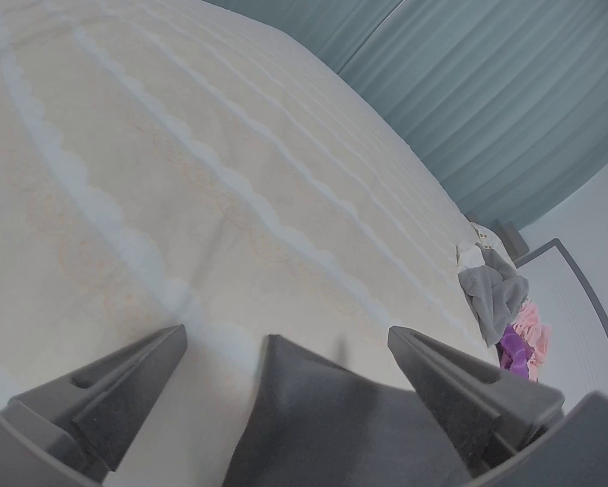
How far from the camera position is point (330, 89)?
20.49 inches

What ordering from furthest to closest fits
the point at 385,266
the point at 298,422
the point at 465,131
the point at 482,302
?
the point at 465,131 → the point at 482,302 → the point at 385,266 → the point at 298,422

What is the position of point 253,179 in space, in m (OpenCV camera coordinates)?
(-0.034, -0.044, 0.147)

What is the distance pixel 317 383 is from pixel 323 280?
63mm

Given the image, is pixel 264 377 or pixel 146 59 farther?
pixel 146 59

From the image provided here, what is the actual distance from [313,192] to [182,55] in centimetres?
20.8

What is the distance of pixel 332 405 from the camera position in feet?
0.30

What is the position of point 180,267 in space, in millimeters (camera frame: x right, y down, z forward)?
(-54, 11, 89)

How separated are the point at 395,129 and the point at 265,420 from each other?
5.084 feet

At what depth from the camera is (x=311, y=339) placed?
0.11 m

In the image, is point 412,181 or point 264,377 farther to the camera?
point 412,181

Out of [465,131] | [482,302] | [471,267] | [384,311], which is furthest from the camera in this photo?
[465,131]

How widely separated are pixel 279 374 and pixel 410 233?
273 millimetres

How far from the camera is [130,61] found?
0.390 feet

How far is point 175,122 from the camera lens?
4.90 inches

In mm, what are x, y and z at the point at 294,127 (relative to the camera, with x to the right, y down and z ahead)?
(-9, -131, 233)

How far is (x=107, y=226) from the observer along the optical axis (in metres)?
0.07

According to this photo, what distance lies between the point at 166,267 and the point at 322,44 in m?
1.58

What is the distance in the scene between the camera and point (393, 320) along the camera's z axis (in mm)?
171

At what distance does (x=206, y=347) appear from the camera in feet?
0.27

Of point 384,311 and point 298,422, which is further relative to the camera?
point 384,311

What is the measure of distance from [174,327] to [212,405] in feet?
0.11

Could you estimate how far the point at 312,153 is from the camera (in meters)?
0.22
